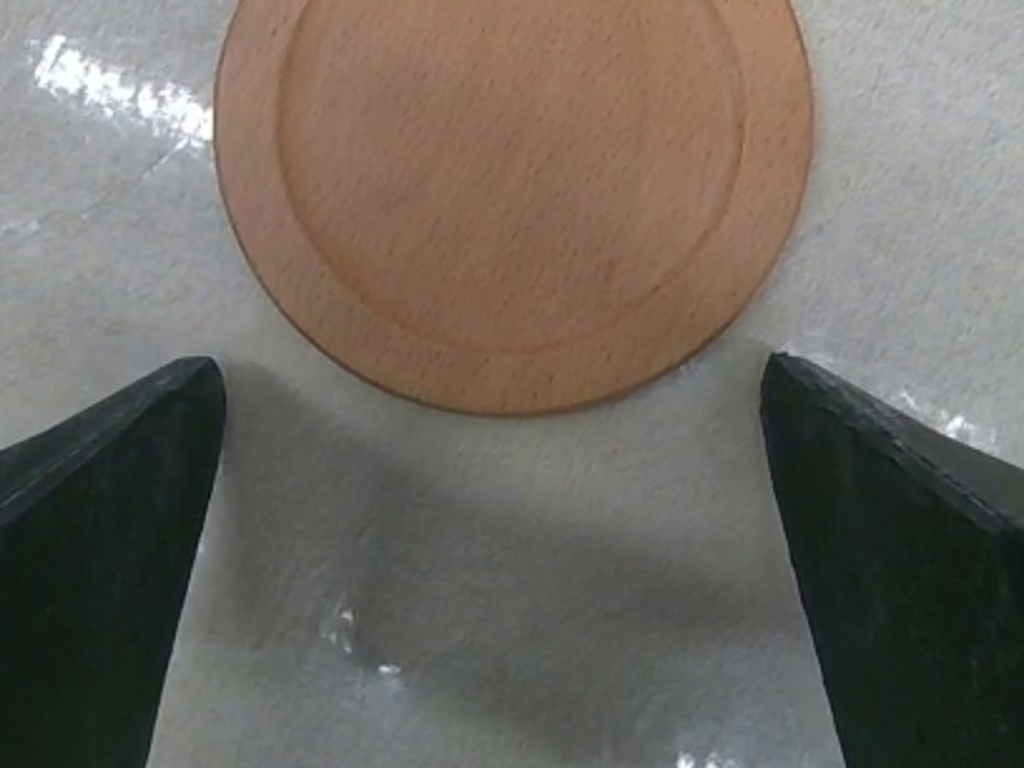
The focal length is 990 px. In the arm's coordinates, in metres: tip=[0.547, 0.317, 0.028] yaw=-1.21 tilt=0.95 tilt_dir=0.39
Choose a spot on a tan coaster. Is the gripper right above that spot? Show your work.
Tan coaster: at (515, 101)
Going straight down, the gripper lands at: (490, 380)
Gap right in the picture: about 0.003 m
Gap up in the picture: about 0.042 m
Picture right, in the arm's axes = (cos(yaw), sin(yaw)) = (cos(-1.21), sin(-1.21)) = (0.353, -0.936)
Picture up, in the arm's axes = (-sin(yaw), cos(yaw)) = (0.936, 0.353)
Move = gap right * picture right + gap up * picture up = 0.003 * (0.353, -0.936) + 0.042 * (0.936, 0.353) = (0.040, 0.012) m
Target = tip + move = (0.547, 0.317) + (0.040, 0.012) = (0.587, 0.329) m
Distance to move = sqrt(0.040^2 + 0.012^2) = 0.042 m
Lined up (within 0.02 m)? 0.042 >= 0.02, so no
